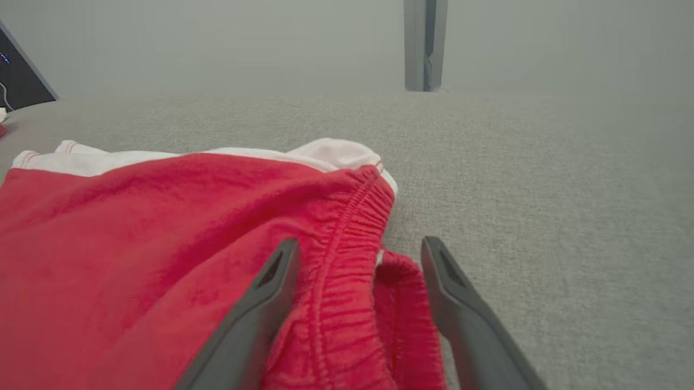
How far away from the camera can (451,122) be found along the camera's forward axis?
0.770ft

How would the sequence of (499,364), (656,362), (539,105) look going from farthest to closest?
1. (539,105)
2. (656,362)
3. (499,364)

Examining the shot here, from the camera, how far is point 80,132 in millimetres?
311

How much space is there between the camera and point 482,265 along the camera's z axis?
132 mm

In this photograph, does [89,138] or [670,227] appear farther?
[89,138]

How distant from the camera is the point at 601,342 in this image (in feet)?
0.329

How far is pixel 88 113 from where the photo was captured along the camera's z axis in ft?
1.180

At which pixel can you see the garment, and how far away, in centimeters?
(148, 251), 12.6 centimeters

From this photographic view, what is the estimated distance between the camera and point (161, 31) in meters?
0.658

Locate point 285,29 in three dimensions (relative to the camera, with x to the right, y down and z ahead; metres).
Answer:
(-0.114, -0.307, 0.585)

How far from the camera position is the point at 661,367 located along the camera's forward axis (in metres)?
0.091

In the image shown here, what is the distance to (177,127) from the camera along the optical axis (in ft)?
0.923

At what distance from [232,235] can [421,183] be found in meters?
0.111

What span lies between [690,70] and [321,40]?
23.68 inches

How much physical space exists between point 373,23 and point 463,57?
0.547ft

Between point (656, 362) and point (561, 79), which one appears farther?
point (561, 79)

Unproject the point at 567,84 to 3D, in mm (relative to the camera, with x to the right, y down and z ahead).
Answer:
(377, -190, 511)

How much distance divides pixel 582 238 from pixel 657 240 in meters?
0.034
